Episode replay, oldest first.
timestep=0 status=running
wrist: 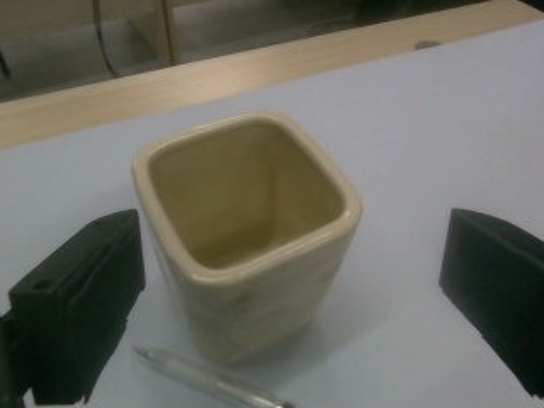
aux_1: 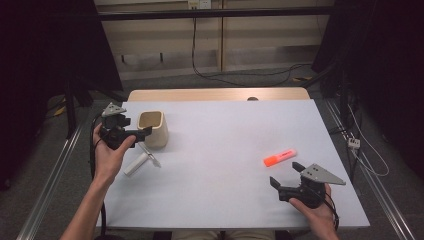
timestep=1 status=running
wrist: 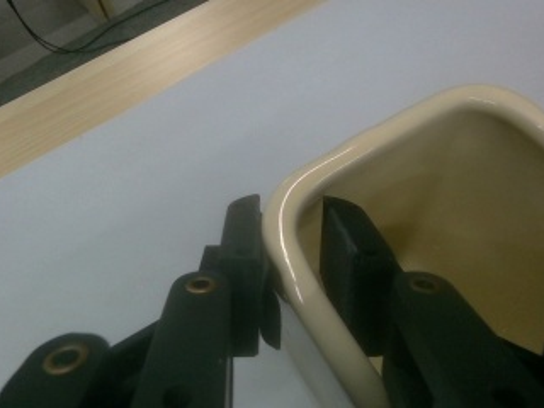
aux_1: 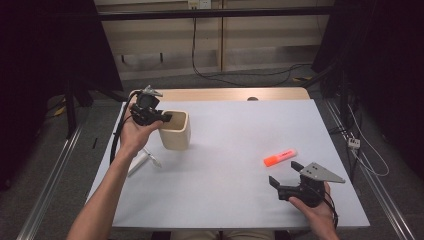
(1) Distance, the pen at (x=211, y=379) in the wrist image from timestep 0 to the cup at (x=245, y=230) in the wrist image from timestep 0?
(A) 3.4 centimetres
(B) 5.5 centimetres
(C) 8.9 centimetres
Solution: C
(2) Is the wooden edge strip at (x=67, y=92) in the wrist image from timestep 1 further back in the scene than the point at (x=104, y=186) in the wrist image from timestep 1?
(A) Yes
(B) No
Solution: A
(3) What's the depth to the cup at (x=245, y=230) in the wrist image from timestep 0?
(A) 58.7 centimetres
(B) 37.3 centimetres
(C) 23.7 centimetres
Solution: C
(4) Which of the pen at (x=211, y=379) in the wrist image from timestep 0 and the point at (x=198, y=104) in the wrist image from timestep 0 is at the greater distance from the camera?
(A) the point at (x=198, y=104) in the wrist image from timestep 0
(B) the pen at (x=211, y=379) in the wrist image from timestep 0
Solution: A
